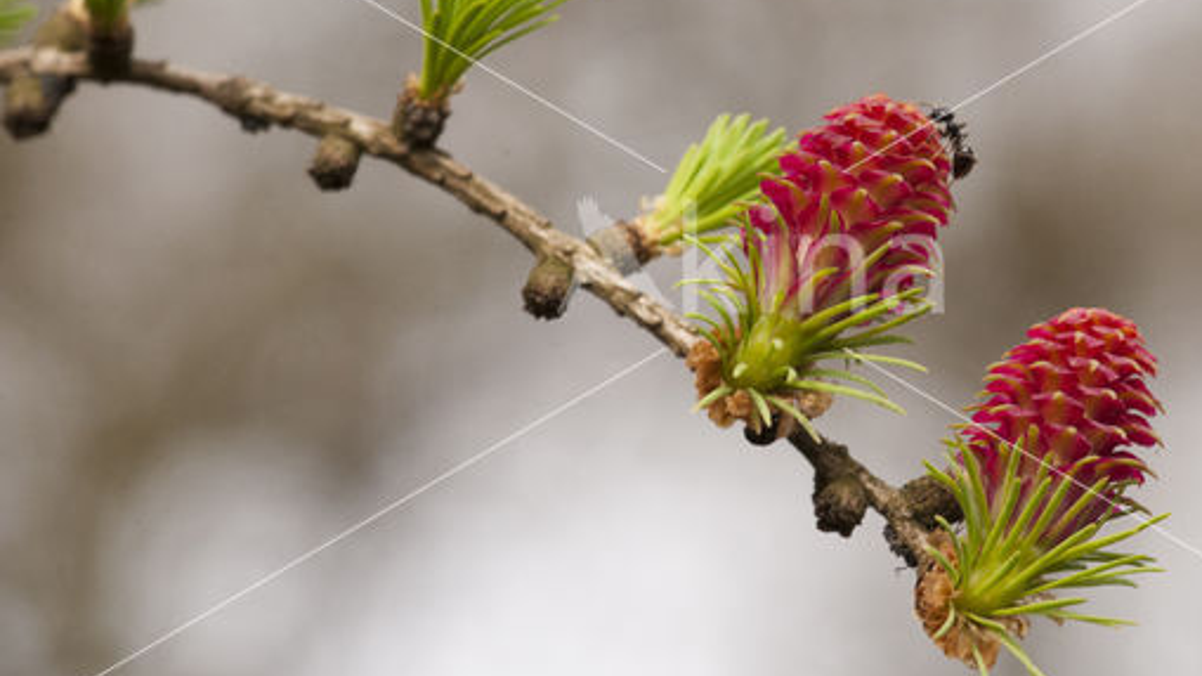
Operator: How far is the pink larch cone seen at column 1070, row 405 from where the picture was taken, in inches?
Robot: 3.8 in
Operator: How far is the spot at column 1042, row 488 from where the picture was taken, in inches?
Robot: 3.8 in
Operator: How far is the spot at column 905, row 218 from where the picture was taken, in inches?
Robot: 3.8 in
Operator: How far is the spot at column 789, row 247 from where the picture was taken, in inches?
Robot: 3.9 in
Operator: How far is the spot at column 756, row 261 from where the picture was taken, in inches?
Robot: 3.9 in
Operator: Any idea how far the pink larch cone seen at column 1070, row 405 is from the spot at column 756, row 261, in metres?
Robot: 0.021 m
